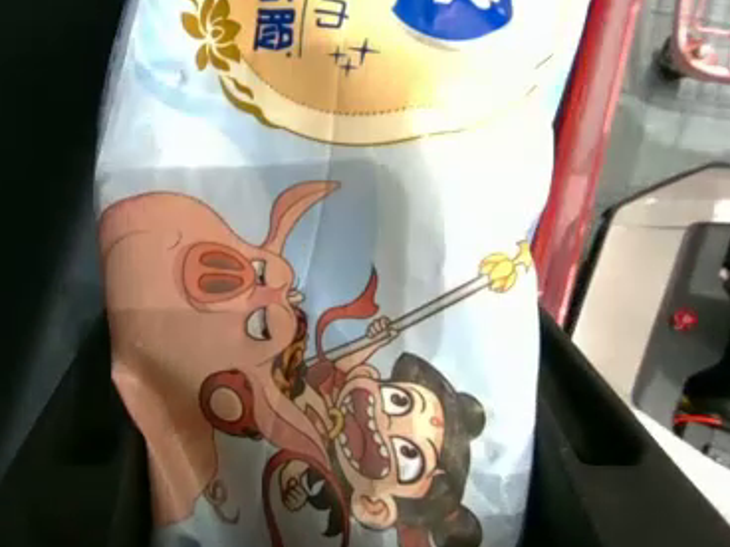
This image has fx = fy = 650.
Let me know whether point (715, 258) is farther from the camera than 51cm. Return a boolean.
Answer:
True
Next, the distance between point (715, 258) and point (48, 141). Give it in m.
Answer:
0.753m.
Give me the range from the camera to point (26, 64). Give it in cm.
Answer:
23.2cm.
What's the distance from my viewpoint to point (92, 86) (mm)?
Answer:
231mm.
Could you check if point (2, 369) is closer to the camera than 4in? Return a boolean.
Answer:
False
